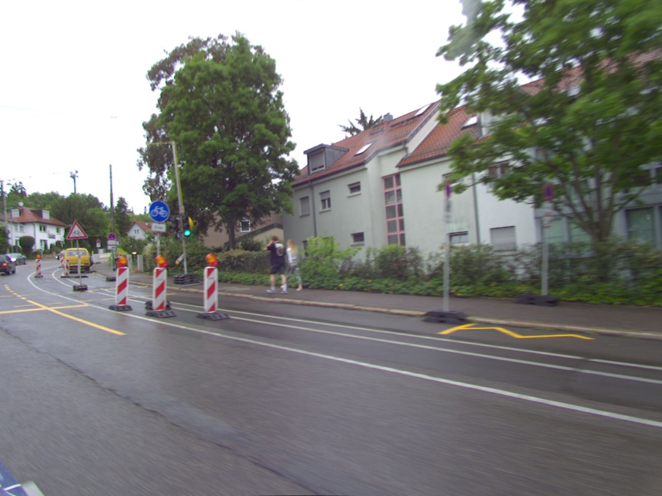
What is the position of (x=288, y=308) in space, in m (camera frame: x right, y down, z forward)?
(-1.17, 1.60, 11.19)

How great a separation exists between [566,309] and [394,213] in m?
14.7

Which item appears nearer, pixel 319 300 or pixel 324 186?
pixel 319 300

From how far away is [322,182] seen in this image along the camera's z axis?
963 inches

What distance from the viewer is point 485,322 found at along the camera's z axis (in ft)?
27.4

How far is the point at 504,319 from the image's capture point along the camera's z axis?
830cm

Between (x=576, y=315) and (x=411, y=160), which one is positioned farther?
(x=411, y=160)

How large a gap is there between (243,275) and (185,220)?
3.36m

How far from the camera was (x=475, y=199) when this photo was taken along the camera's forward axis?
60.2ft

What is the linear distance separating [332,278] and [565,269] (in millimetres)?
6716

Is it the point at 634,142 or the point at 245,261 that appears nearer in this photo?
the point at 634,142

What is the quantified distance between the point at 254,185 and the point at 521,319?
17.5 m

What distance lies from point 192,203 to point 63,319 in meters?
11.1

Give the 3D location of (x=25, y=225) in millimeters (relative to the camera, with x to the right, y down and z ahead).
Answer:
(-54377, -3975, 70309)

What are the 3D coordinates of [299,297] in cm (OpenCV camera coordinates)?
(-98, 147, 1265)

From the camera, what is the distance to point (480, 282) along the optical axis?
440 inches

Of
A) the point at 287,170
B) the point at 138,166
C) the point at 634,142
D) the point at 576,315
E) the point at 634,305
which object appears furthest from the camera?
the point at 138,166

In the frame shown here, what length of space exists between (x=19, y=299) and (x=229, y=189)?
10.0m

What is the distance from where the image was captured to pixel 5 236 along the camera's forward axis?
5697 cm

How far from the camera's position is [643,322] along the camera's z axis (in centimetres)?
727

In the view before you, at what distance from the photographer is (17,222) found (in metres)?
70.8

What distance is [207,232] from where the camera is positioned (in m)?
29.0

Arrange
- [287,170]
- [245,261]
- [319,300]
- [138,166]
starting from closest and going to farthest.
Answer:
[319,300], [245,261], [287,170], [138,166]
